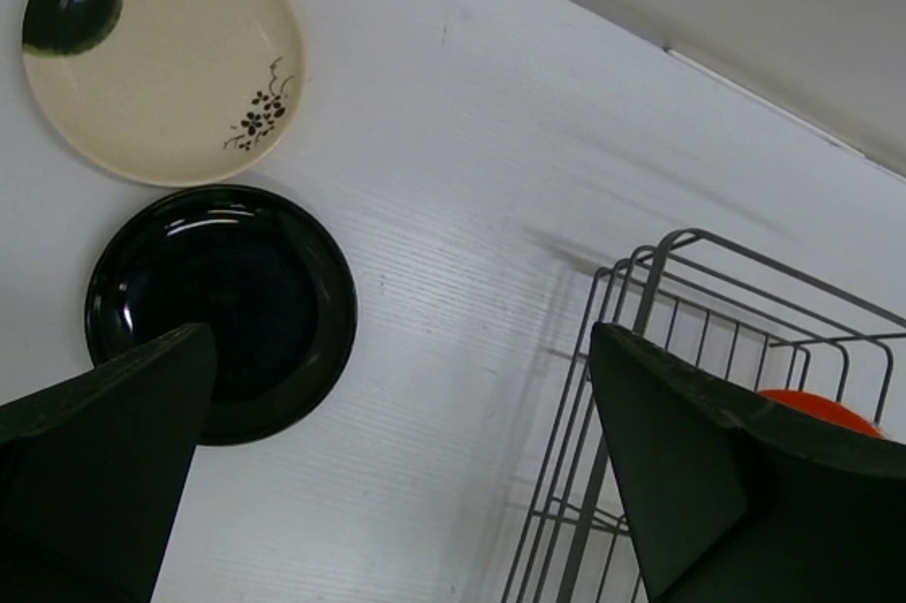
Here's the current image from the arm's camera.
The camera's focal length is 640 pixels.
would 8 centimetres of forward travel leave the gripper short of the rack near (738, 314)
Yep.
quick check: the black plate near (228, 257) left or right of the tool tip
Left.
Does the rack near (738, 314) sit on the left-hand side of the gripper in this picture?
Nope.
